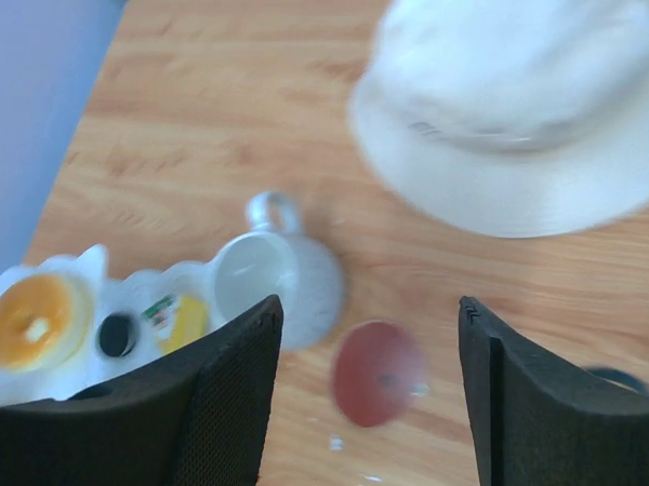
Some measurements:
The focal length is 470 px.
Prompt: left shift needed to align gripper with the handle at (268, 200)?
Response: Yes.

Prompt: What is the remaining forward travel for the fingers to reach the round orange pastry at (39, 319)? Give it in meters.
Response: 0.081 m from the fingertips.

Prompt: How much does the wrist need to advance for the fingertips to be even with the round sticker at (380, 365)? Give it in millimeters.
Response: Approximately 93 mm.

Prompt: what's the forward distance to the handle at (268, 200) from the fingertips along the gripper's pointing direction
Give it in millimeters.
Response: Approx. 197 mm.

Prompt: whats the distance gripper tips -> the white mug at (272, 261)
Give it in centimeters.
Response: The white mug at (272, 261) is 22.6 cm away.

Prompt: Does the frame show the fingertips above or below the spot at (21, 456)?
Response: The fingertips appear above the spot at (21, 456) in the frame.

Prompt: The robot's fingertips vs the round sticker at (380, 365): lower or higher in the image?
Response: The robot's fingertips are higher in the image.

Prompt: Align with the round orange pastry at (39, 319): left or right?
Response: That's left.

